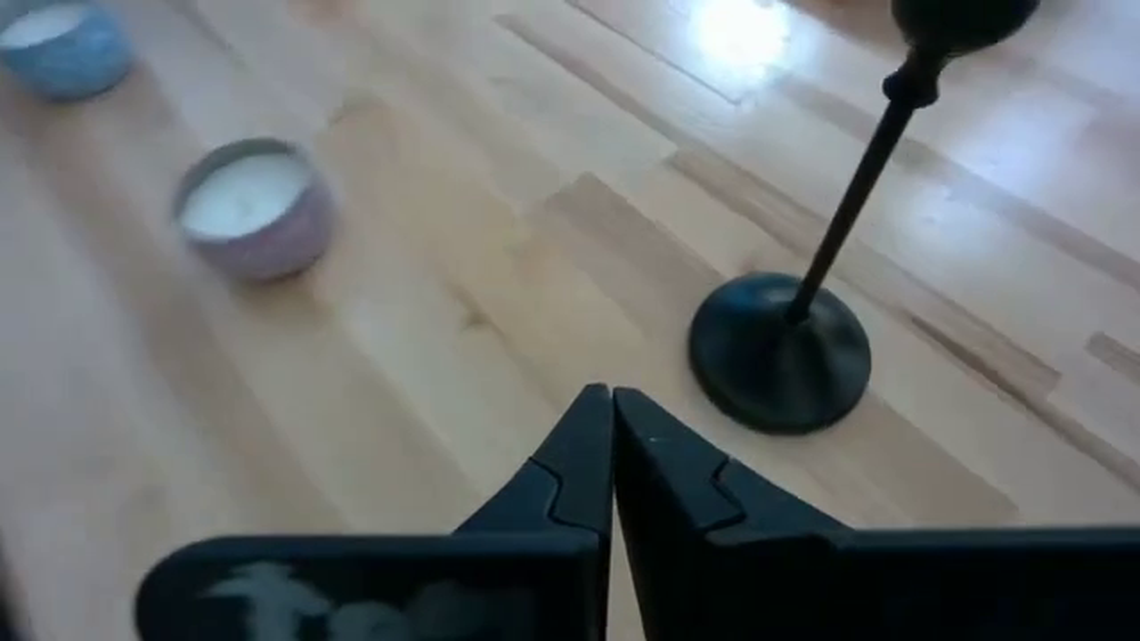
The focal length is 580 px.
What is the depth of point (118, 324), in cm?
25.4
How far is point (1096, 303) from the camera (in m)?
0.236
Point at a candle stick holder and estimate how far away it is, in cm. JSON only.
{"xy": [777, 337], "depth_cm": 21.9}
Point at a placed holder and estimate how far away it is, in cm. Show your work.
Location: (255, 198)
Edges: (212, 153), (300, 270)
Span in the image = √((300 - 212)² + (270 - 153)²) = 146 px
Real span ≈ 6.7 cm
Depth = focal length · real span / span in the image = 580 · 6.7 / 146 = 26.6 cm
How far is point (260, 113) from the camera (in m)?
0.322
